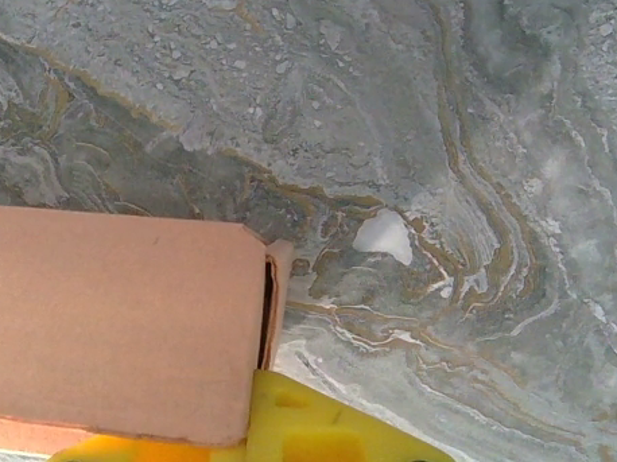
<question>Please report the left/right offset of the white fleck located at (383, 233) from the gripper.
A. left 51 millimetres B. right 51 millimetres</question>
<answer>B. right 51 millimetres</answer>
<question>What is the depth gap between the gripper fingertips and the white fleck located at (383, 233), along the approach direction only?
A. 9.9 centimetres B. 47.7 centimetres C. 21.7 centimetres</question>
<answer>A. 9.9 centimetres</answer>
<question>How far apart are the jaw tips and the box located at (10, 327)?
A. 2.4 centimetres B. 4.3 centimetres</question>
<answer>B. 4.3 centimetres</answer>
